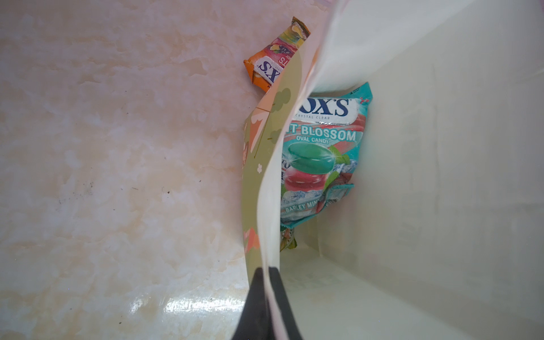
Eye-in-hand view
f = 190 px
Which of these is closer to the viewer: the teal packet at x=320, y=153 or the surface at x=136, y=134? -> teal packet at x=320, y=153
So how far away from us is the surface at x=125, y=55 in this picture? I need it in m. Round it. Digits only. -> 0.28
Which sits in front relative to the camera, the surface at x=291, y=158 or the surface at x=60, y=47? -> surface at x=291, y=158
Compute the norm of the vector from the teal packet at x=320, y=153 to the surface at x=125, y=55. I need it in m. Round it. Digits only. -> 0.31
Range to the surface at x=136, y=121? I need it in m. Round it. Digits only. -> 0.28
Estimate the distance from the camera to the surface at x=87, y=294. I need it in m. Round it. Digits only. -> 0.24
